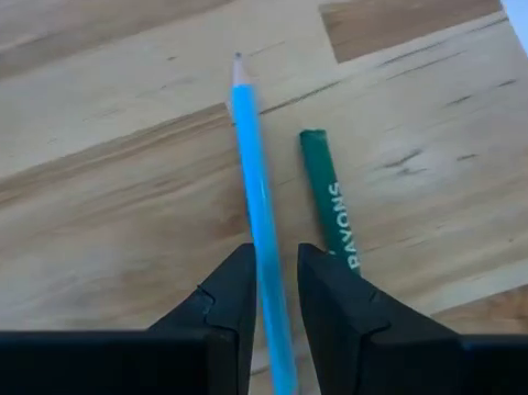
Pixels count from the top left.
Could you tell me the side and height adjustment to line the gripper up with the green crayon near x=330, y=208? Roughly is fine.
18 millimeters to the right, 11 millimeters up

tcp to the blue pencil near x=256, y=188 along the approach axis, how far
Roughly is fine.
19 millimeters

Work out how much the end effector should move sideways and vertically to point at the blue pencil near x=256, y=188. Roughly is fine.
7 millimeters to the left, 18 millimeters up

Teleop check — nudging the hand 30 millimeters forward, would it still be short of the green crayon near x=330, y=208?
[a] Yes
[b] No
b

